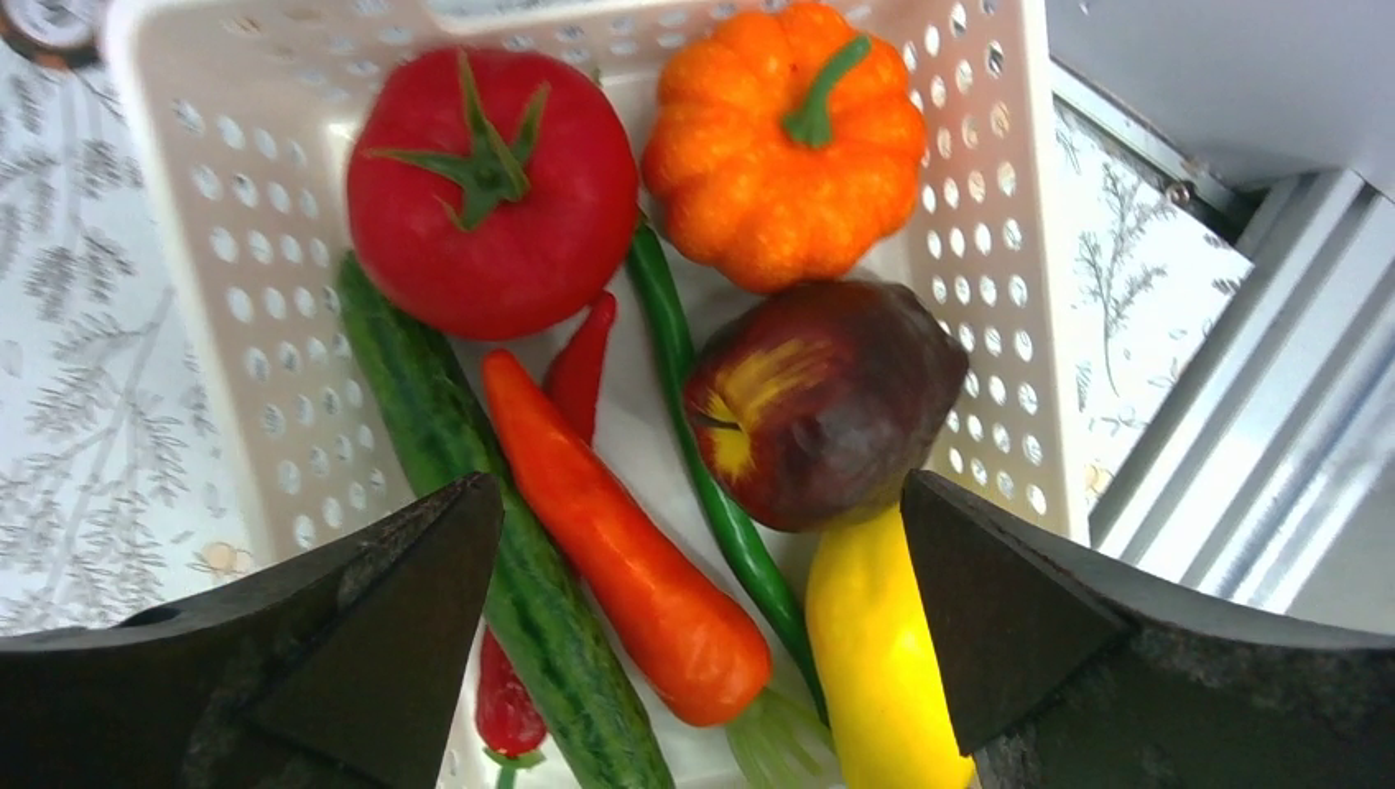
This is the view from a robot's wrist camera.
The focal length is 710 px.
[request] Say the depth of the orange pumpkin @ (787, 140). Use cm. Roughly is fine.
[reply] 19 centimeters.
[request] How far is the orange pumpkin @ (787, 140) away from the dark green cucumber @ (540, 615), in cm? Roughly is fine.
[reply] 15 centimeters.
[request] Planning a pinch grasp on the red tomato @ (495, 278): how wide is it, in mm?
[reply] 74 millimeters.
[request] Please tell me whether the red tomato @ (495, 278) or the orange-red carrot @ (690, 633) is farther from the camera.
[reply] The orange-red carrot.
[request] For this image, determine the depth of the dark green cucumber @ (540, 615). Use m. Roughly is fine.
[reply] 0.21 meters.
